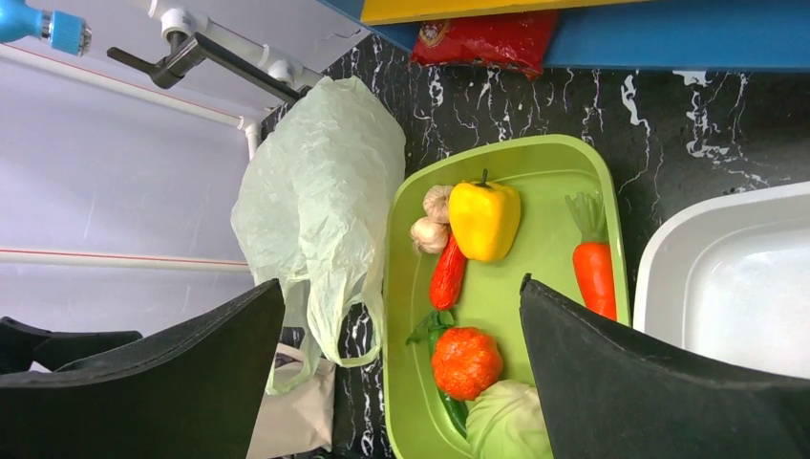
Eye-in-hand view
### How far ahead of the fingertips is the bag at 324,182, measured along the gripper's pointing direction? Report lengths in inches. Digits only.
10.7

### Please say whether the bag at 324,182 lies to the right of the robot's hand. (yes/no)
No

